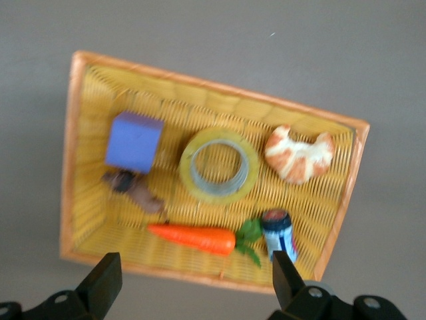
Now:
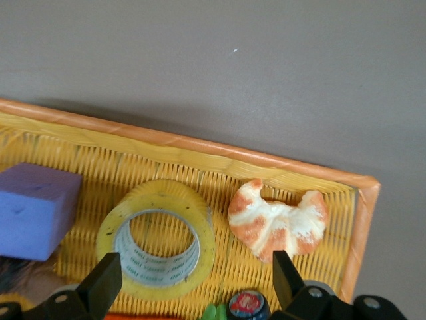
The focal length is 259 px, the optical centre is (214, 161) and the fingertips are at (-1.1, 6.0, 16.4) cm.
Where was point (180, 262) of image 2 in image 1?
[231, 183]
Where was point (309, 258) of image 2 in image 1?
[319, 183]
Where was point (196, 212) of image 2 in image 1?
[246, 144]
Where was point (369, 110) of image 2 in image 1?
[366, 78]
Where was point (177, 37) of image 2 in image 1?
[232, 24]
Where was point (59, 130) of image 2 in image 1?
[159, 86]
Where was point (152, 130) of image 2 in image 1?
[224, 85]
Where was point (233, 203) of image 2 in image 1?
[269, 140]
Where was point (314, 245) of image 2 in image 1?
[324, 168]
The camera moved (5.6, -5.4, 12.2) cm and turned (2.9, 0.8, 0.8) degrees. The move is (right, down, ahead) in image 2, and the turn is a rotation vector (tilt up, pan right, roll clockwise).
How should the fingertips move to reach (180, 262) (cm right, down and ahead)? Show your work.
Match in image 1: (231, 183)
Lens distortion: small
With the camera's turn undone = (231, 183) rotated by (-2.9, -0.8, -0.8) degrees = (228, 196)
Disparity in y = 196 - 262 = -66 px
Pixels from centre = 196 - 161 = 35 px
Depth = (focal length * move down - pixels from centre * move ahead) / disparity = (259 * (-5.4) - 35 * 12.2) / (-66) = (-1398.6 - 427) / (-66) = -1825.6 / (-66) = 27.7 cm
Right of the camera = (x - centre x) * depth / focal length = (180 - 214) * 27.7 / 259 = -3.6 cm
Down from the camera = (y - centre y) * depth / focal length = (262 - 161) * 27.7 / 259 = 10.8 cm
Offset = (right, down, depth) - fingertips = (-3.6, 10.8, 27.7) - (-1.1, 6.0, 16.4) = (-2.5, 4.8, 11.3) cm
Is that point where the fingertips would close? no
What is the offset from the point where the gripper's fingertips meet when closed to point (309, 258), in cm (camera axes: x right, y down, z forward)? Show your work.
Match in image 1: (319, 183)
Lens distortion: small
With the camera's turn undone = (319, 183) rotated by (-2.9, -0.8, -0.8) degrees = (316, 195)
Disparity in y = 195 - 258 = -63 px
Pixels from centre = 195 - 161 = 34 px
Depth = (focal length * move down - pixels from centre * move ahead) / disparity = (259 * (-5.4) - 34 * 12.2) / (-63) = (-1398.6 - 414.8) / (-63) = -1813.4 / (-63) = 28.8 cm
Right of the camera: about 10.7 cm
Down from the camera: about 11.0 cm
Offset = (right, down, depth) - fingertips = (10.7, 11.0, 28.8) - (-1.1, 6.0, 16.4) = (11.8, 5.0, 12.4) cm
Is that point where the fingertips would close? no
